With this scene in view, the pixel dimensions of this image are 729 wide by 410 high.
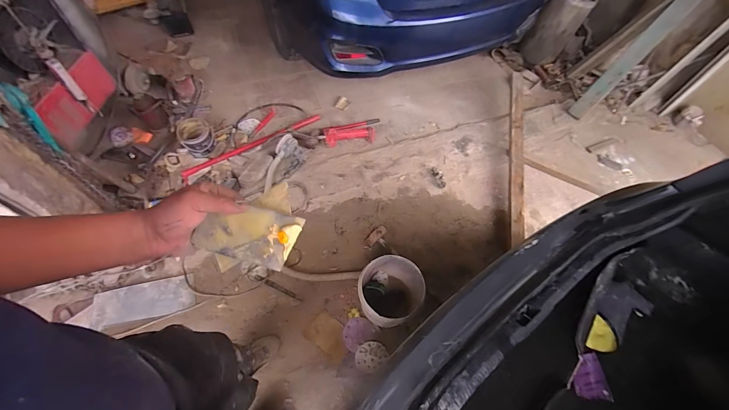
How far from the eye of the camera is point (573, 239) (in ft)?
3.037

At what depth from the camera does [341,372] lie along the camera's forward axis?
4.264ft

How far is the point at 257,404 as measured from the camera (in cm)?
121.2

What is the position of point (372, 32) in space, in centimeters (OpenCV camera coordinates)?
(3.8, -84.5, 154.0)

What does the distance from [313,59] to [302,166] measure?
2.488ft

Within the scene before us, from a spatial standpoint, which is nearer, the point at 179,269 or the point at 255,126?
the point at 179,269

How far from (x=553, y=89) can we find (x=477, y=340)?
227.7 cm

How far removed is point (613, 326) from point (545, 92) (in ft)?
6.343

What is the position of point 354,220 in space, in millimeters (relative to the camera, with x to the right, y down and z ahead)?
(-51, 80, 1669)

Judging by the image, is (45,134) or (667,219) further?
(45,134)

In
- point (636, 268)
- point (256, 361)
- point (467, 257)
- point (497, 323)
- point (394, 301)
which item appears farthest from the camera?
point (467, 257)

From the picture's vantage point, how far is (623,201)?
959mm

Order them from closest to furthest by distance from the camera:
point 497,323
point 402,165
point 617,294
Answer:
1. point 497,323
2. point 617,294
3. point 402,165

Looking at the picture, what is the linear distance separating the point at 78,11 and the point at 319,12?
131.9cm

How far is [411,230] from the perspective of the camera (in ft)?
5.422

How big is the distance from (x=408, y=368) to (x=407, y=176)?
48.03 inches

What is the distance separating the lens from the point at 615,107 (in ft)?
7.306

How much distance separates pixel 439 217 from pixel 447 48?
99.1 cm

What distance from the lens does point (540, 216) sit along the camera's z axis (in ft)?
5.794

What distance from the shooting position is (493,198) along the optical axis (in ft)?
5.908

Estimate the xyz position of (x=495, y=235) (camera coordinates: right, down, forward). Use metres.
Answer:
(0.699, 0.165, 1.676)

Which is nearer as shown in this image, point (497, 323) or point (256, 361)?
point (497, 323)

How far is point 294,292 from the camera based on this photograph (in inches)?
57.31
